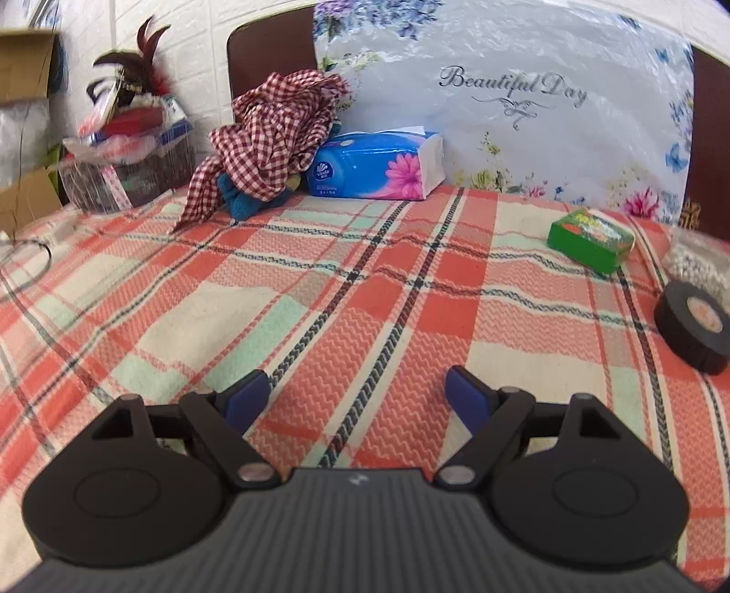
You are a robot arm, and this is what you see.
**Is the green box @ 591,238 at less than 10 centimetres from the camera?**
no

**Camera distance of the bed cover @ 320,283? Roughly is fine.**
22 centimetres

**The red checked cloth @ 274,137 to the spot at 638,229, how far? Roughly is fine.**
38 centimetres

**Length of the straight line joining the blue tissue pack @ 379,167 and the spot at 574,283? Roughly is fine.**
21 centimetres

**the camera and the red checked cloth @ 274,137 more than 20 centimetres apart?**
yes

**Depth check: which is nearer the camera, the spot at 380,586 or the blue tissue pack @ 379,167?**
the spot at 380,586

